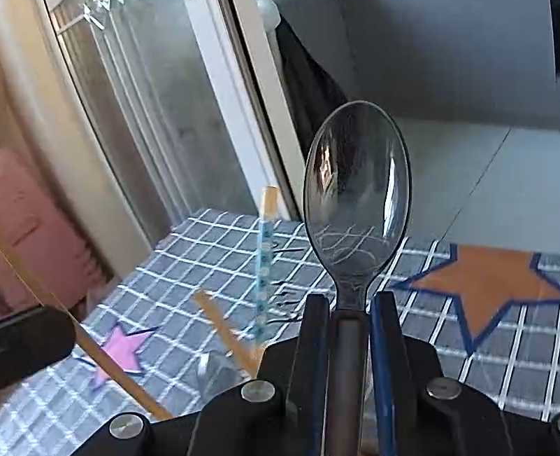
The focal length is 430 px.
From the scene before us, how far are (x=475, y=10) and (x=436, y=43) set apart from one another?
0.251 m

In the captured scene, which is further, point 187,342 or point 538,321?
point 187,342

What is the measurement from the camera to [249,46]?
52.1 centimetres

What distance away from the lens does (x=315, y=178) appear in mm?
145

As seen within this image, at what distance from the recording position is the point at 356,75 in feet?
6.902

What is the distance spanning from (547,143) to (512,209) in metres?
0.489

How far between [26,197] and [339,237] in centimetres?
148.3

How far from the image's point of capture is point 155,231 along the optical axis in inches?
47.59

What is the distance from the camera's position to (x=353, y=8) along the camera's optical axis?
1.866 meters

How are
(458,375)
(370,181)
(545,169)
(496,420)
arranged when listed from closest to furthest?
(496,420) → (370,181) → (458,375) → (545,169)

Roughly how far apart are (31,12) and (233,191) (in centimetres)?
73.6

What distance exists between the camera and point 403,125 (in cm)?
204.6

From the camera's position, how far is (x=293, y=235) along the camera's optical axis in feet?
1.931

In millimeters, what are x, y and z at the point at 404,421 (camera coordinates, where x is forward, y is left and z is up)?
(74, -22, -37)

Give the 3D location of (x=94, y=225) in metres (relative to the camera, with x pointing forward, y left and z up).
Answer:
(1.323, 0.611, -0.001)

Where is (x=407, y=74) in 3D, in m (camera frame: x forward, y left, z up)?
(1.904, -0.597, 0.734)

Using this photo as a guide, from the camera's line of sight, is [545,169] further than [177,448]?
Yes

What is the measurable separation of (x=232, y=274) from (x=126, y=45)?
0.467 meters

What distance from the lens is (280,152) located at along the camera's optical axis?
604 millimetres

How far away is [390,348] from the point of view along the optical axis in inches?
3.68

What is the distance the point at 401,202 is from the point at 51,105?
1140 mm

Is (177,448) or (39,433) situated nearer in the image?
(177,448)

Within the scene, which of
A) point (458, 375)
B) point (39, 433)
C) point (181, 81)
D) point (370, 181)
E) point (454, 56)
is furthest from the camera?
point (454, 56)
